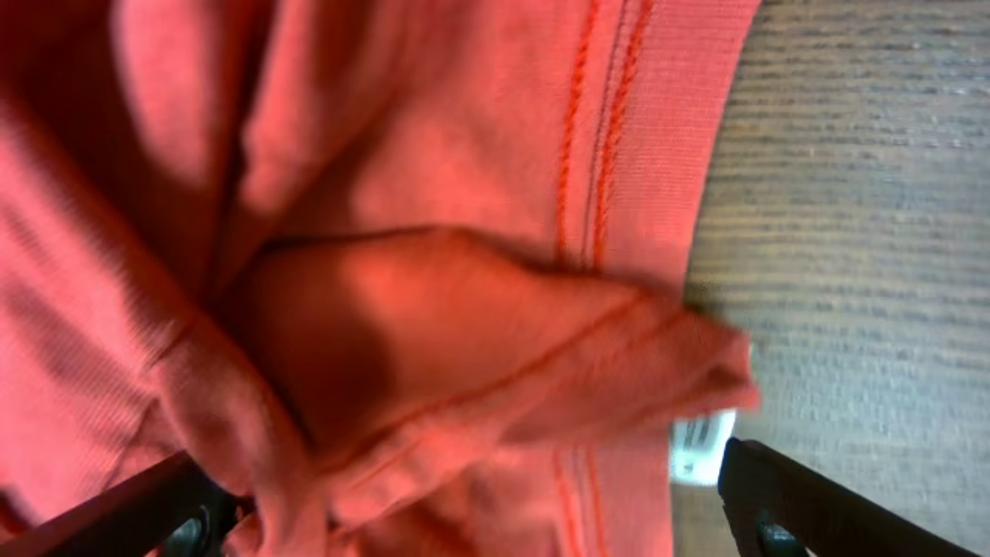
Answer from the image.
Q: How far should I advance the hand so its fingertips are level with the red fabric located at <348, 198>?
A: 1.3 cm
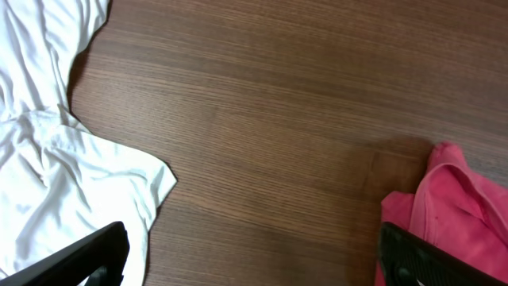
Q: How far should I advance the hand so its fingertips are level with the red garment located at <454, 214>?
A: 9.9 cm
